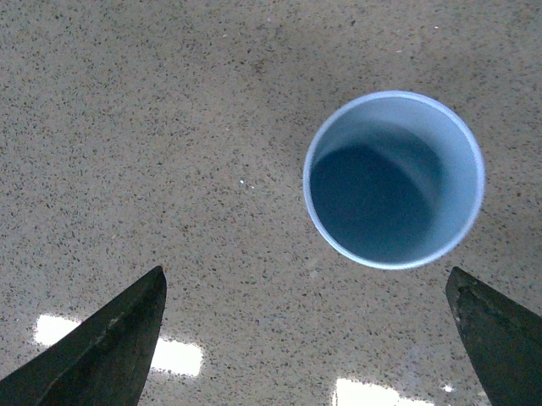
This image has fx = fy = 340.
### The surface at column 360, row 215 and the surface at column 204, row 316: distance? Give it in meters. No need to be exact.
Approximately 0.14 meters.

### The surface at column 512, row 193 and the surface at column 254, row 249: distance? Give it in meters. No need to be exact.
Approximately 0.19 meters.

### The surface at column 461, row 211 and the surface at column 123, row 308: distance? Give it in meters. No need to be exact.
Approximately 0.14 meters.

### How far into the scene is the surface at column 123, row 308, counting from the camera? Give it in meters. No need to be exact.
It's 0.08 meters away.

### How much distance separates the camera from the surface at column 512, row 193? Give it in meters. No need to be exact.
I'd estimate 0.24 meters.

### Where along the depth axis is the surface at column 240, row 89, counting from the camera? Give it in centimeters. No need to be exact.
Somewhere near 25 centimeters.

